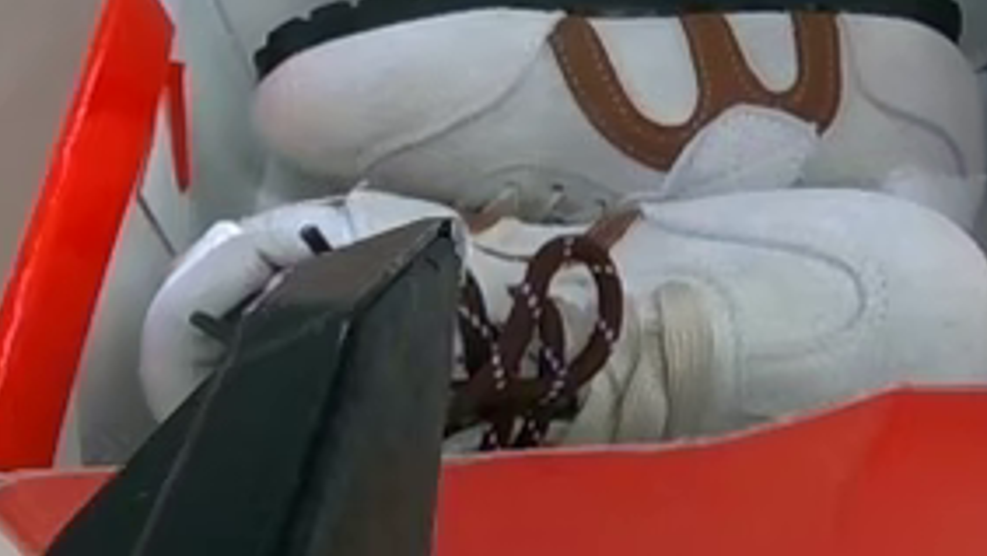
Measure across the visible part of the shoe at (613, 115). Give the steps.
Real size ≈ 15.4 cm
Endpoints: (253, 112), (981, 120)
Apparent size = √((981 - 253)² + (120 - 112)²) = 728 px
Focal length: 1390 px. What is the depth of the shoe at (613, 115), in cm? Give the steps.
Distance = focal length × real size / apparent size = 1390 × 15.4 / 728 = 29.4 cm
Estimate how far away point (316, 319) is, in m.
0.078
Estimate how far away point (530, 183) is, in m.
0.286
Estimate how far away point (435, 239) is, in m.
0.096
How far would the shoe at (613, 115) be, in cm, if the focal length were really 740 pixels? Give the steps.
Distance = focal length × real size / apparent size = 740 × 15.4 / 728 = 15.7 cm
